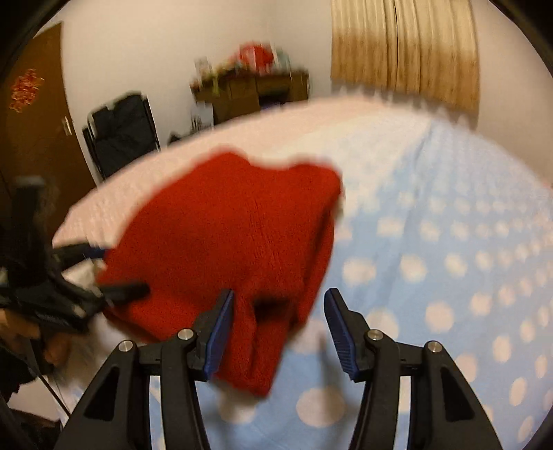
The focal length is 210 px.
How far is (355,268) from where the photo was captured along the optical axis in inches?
6.61

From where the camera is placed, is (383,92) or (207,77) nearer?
(207,77)

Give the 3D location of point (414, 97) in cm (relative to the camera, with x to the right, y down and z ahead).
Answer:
(123.3, -127.8, 131.6)

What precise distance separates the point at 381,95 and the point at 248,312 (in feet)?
7.362

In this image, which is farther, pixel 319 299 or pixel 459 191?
pixel 459 191

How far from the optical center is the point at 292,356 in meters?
0.120

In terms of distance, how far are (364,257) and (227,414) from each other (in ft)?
0.534

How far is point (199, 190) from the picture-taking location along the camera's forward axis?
0.603ft

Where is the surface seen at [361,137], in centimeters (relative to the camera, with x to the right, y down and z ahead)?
(19.0, -23.1, 42.4)

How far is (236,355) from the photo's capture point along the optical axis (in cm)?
9.7

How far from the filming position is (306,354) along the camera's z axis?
0.394 ft

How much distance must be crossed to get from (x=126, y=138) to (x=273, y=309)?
5.968 ft

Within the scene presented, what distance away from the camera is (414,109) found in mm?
1396

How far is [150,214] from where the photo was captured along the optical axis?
160mm

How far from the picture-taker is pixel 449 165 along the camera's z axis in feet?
1.054

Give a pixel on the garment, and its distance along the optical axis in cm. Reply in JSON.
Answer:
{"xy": [225, 242], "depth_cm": 13.3}

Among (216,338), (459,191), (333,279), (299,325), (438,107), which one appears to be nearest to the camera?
(216,338)

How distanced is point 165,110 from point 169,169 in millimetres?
1747
